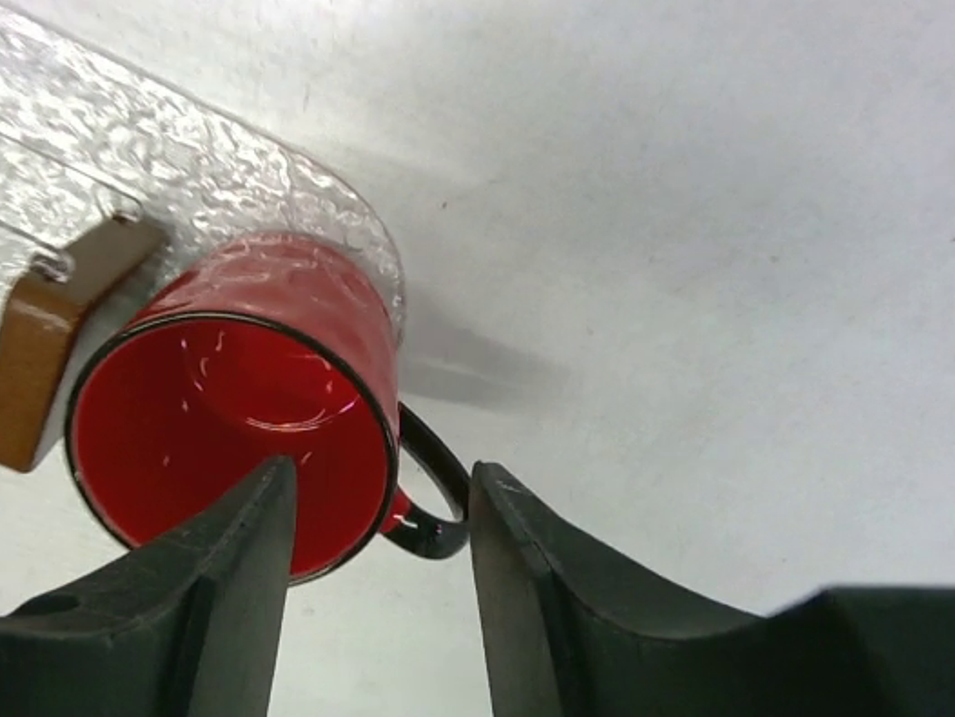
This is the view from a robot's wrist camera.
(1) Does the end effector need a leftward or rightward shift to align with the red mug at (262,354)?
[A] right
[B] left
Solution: B
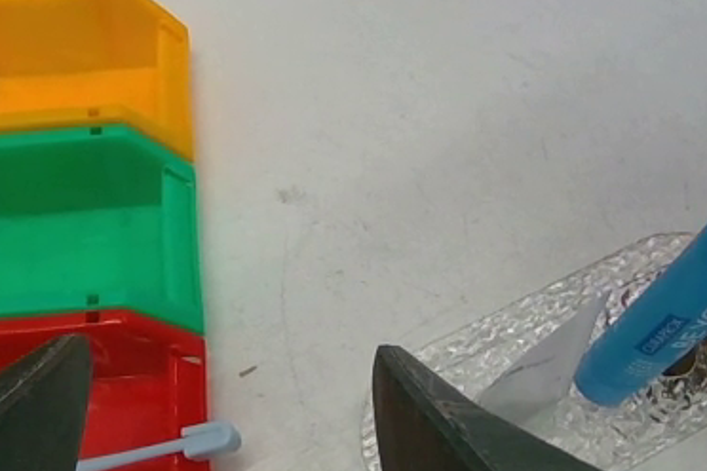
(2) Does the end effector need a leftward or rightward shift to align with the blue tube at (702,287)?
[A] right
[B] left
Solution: A
